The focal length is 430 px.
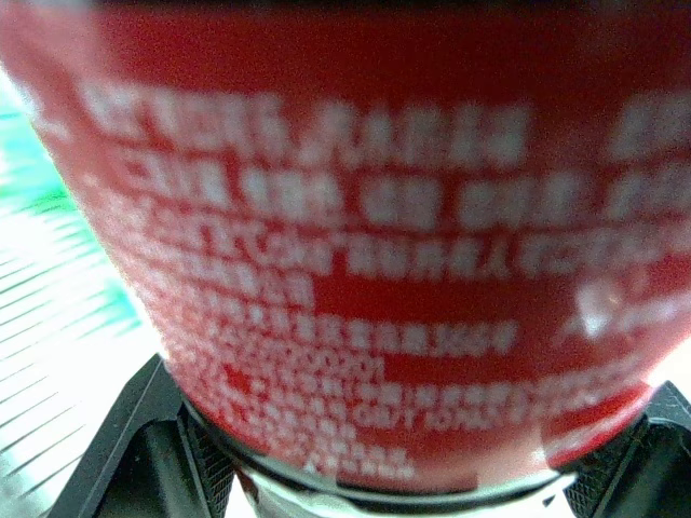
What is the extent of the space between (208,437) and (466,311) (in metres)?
0.047

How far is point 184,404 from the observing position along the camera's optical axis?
64mm

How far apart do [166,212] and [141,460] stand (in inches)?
1.49

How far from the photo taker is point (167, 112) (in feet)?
0.132

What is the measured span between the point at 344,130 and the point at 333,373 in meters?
0.030

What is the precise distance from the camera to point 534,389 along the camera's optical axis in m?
0.054

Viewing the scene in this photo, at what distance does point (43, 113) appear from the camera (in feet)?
0.150

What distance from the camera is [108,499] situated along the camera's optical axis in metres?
0.055

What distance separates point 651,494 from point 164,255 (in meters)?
0.076

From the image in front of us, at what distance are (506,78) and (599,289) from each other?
2.5 cm

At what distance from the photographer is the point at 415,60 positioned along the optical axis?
0.114 ft

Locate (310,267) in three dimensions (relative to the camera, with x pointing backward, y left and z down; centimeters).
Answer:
(-4.5, 0.4, 0.1)

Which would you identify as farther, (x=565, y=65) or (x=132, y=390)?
(x=132, y=390)

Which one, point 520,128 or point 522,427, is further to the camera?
point 522,427

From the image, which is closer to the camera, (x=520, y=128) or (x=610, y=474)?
(x=520, y=128)

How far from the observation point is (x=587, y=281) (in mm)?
44

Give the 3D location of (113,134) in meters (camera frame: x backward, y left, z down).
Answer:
(-0.043, 0.024, -0.013)

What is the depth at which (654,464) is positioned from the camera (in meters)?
0.061

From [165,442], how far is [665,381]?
0.251ft

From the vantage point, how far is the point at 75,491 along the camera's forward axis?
0.055 m

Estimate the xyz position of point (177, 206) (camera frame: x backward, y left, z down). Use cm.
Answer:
(-4.6, 1.8, -0.6)
